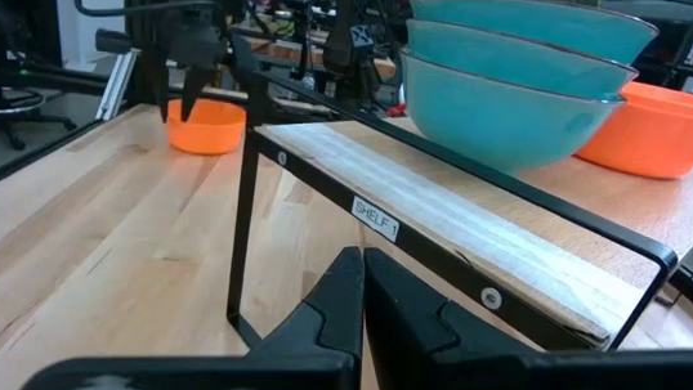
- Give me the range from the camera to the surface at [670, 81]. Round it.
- 386 cm
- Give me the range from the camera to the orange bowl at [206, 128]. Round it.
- 55 cm
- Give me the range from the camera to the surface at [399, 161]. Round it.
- 23 cm
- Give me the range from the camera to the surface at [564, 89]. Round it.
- 18 cm
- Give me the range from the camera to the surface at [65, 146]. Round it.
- 51 cm
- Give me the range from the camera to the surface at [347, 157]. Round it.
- 23 cm
